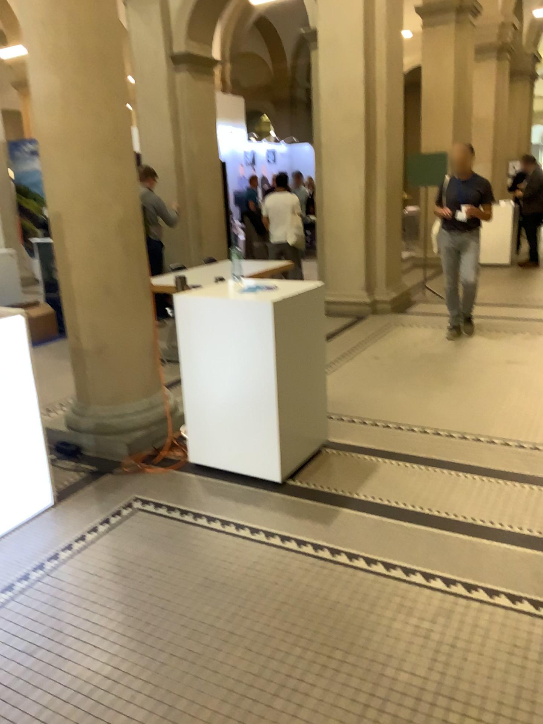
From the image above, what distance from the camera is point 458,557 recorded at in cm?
250

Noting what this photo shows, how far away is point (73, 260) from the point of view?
3479 mm

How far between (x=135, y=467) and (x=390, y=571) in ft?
5.47

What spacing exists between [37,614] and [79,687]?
0.46m

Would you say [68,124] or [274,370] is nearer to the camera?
[274,370]

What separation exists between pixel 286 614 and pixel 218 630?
0.26 meters

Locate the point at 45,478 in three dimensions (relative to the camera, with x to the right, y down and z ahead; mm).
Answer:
(-1144, 594, 3037)

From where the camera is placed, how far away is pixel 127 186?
3.49m

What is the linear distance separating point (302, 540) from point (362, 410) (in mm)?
1622

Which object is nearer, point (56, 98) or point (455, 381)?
point (56, 98)

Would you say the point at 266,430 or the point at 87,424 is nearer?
the point at 266,430

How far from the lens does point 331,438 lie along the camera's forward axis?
376cm

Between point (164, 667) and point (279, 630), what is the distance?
415mm

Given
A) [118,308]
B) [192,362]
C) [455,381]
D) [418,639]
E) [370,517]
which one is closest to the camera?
[418,639]

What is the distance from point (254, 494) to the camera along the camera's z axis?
3109mm

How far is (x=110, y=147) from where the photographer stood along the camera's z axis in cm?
337

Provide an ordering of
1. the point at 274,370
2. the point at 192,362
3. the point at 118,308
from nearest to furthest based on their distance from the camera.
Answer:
the point at 274,370
the point at 192,362
the point at 118,308

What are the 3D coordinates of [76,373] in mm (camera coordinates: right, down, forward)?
(-1209, 83, 3719)

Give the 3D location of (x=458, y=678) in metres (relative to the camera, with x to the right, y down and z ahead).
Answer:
(0.59, 1.01, 1.91)

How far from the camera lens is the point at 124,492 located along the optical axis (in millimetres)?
3207

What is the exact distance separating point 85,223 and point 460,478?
98.2 inches

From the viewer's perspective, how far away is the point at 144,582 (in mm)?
2445

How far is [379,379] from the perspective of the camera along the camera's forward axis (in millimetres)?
4785
